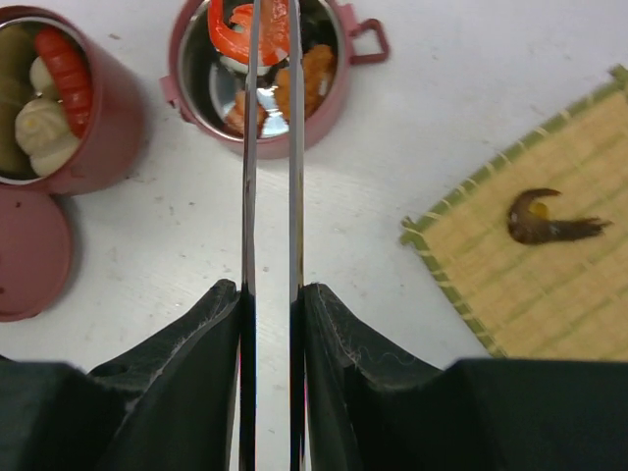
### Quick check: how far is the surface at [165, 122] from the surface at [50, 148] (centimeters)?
10.5 centimeters

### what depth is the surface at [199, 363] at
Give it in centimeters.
7.5 centimeters

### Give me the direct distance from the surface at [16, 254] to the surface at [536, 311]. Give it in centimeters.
48.4 centimeters

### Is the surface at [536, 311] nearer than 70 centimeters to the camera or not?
yes

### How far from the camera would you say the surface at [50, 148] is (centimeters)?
34.3 centimeters

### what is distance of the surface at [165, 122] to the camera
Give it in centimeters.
40.0 centimeters

